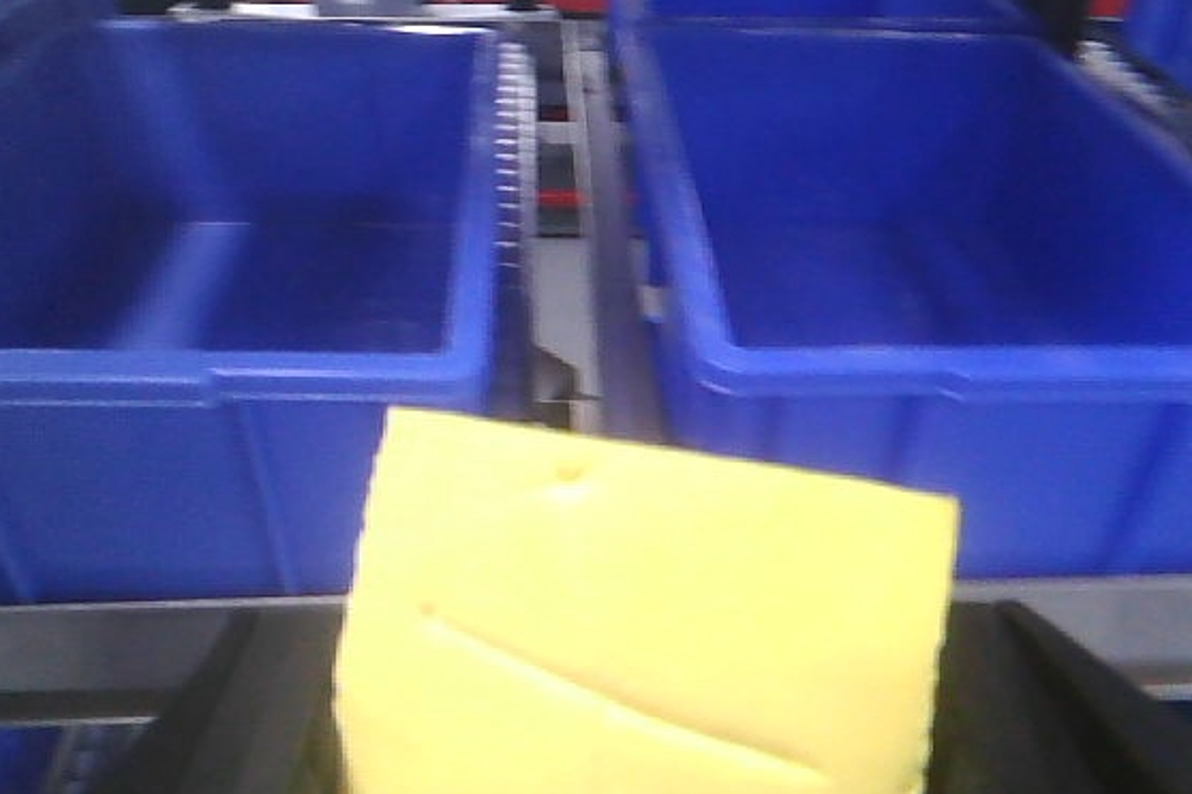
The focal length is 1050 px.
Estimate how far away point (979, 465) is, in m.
0.523
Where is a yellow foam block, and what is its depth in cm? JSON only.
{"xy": [640, 681], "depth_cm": 8.9}
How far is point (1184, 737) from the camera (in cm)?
8.4
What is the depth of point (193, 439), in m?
0.482
